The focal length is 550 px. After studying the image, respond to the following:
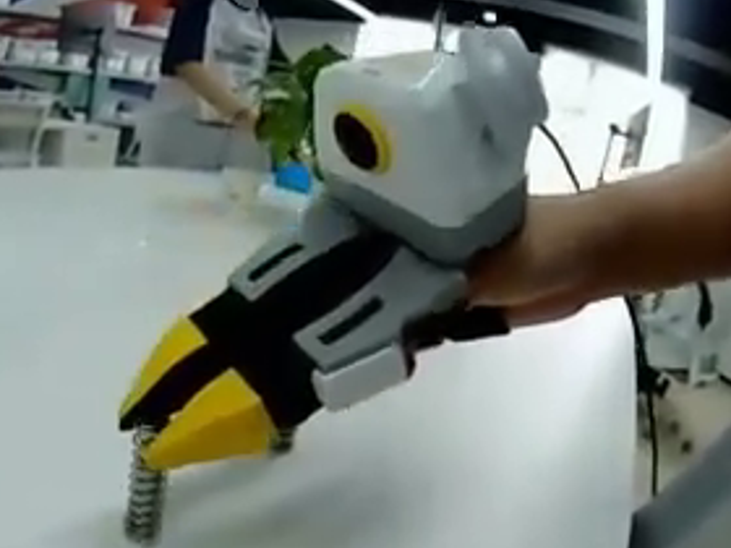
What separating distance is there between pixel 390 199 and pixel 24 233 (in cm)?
53.7

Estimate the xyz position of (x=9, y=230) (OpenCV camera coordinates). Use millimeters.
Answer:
(-418, -66, 561)

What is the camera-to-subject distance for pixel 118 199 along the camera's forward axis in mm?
870

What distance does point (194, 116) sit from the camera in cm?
148.6

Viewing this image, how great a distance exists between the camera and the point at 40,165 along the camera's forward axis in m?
2.669

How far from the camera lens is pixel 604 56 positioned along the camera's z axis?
4.865 metres

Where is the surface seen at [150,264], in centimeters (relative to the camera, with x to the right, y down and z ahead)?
(-22.6, -1.3, 55.4)

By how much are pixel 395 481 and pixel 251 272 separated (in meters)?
0.148

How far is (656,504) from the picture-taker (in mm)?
341

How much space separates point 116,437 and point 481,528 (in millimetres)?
202

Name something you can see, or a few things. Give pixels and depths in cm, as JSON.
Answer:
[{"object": "spring", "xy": [142, 494], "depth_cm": 18.7}]

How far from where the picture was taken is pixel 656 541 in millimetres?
322

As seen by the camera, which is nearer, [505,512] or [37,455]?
[37,455]

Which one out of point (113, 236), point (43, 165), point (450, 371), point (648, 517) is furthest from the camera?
point (43, 165)

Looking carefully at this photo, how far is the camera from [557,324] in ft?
2.609

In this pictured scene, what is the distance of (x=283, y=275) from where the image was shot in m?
0.222

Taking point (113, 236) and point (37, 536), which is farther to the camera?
point (113, 236)

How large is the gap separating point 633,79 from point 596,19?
661 mm
